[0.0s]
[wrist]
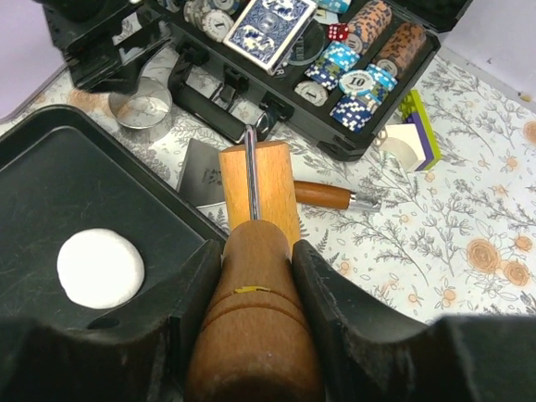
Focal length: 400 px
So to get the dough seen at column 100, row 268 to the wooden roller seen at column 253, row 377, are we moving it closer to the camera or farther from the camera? closer
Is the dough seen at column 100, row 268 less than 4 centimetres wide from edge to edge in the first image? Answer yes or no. no
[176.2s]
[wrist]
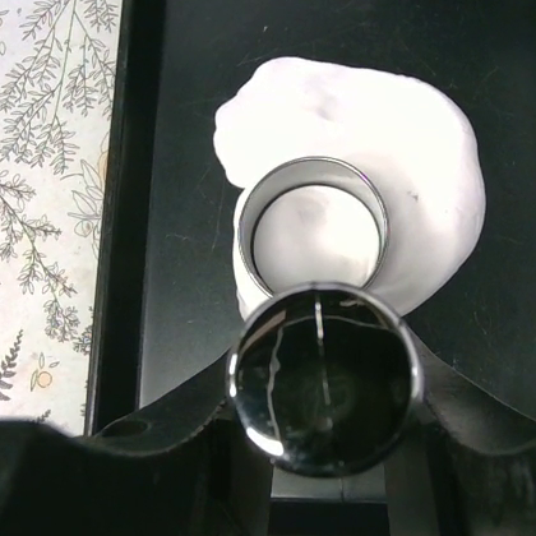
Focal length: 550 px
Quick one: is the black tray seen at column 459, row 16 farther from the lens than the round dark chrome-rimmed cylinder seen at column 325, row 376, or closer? farther
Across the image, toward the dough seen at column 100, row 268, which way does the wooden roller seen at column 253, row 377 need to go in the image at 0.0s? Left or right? left
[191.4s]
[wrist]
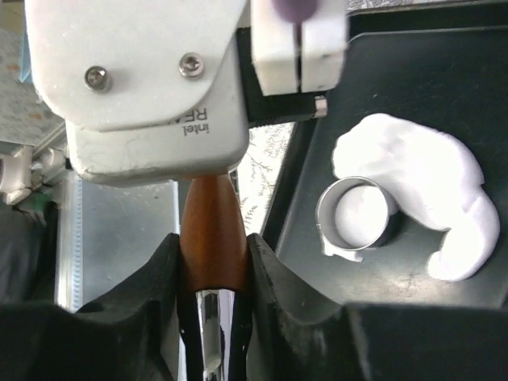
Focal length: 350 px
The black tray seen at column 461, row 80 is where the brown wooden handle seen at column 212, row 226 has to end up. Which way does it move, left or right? right
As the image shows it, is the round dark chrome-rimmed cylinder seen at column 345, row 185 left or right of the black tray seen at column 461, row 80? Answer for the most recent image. left
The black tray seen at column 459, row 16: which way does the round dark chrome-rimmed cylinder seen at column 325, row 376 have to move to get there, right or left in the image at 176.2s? right
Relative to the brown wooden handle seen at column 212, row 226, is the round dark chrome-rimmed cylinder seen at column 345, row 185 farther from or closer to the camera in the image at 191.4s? farther
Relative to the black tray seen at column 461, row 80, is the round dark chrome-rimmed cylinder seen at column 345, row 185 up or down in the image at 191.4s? down
